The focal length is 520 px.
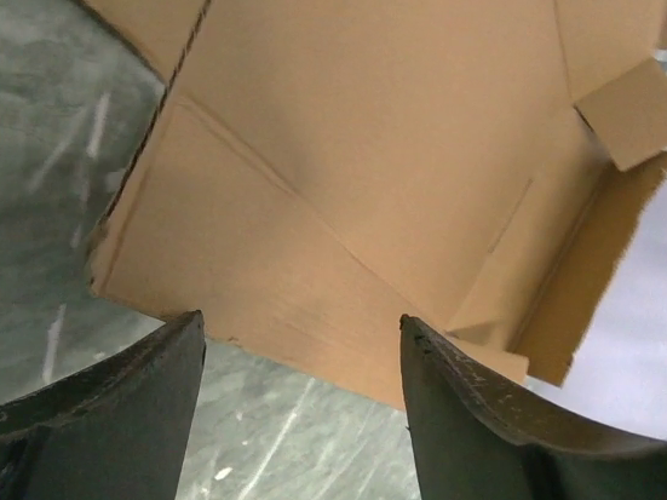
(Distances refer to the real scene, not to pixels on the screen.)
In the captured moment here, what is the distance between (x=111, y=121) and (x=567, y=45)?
0.291 meters

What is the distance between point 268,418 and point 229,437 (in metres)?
0.022

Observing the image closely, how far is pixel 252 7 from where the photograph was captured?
152mm

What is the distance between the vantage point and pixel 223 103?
0.155 m

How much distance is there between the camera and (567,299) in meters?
0.350

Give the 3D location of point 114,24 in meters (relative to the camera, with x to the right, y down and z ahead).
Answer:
(-0.053, -0.054, 0.125)

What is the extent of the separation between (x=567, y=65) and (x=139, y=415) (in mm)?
339

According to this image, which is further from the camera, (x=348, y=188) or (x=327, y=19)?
(x=348, y=188)

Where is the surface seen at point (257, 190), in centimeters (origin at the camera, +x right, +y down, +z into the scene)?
(-2.6, -2.0, 17.7)

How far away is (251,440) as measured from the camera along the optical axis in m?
0.229

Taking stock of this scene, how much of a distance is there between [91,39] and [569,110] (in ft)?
1.101

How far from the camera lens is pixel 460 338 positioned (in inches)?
13.96

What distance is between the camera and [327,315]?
0.769 feet

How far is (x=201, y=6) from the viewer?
0.140 metres

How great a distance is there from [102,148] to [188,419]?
7.3cm

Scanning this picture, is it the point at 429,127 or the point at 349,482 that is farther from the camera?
the point at 349,482

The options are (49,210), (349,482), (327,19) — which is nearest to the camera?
(49,210)

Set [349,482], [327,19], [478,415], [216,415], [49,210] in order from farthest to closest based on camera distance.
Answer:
[349,482]
[216,415]
[327,19]
[49,210]
[478,415]

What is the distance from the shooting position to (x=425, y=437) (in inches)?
4.31

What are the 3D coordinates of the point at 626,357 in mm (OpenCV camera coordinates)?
(355, 131, 635)

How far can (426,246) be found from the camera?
28.5 cm

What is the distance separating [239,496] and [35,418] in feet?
0.617

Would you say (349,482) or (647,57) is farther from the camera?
(647,57)
